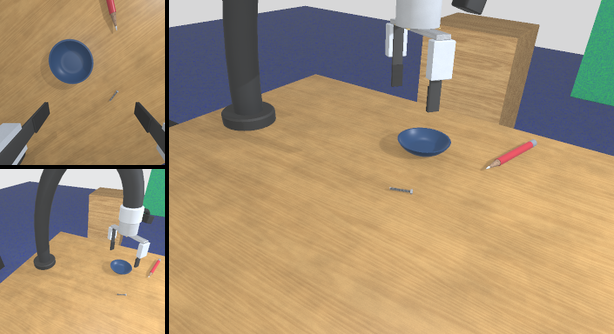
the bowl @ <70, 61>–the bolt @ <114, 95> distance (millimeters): 127
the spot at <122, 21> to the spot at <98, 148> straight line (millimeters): 337
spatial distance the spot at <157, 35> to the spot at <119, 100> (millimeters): 162
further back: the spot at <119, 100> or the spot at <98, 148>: spot at <98, 148>
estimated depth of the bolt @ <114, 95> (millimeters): 229
